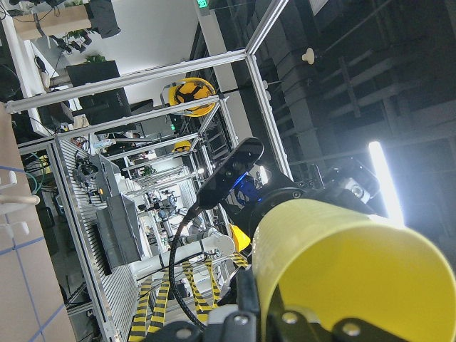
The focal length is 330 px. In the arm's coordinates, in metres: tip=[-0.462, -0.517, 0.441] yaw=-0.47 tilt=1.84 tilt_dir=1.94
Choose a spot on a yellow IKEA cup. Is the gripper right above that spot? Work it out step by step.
Yellow IKEA cup: pixel (339, 263)
Where the gripper would land: (255, 290)
Offset right in the image ≈ 0.000 m
Offset up in the image ≈ 0.008 m
Image right, in the arm's axes = (cos(yaw), sin(yaw)) = (cos(-0.47), sin(-0.47)) = (0.892, -0.453)
Image up, in the arm's axes = (-sin(yaw), cos(yaw)) = (0.453, 0.892)
Move = offset right * image right + offset up * image up = 0.000 * (0.892, -0.453) + 0.008 * (0.453, 0.892) = (0.004, 0.007) m
Target = tip + move = (-0.462, -0.517) + (0.004, 0.007) = (-0.458, -0.510) m
Length of the move = sqrt(0.004^2 + 0.007^2) = 0.008 m
Lined up (within 0.02 m)? 0.008 < 0.02, so yes
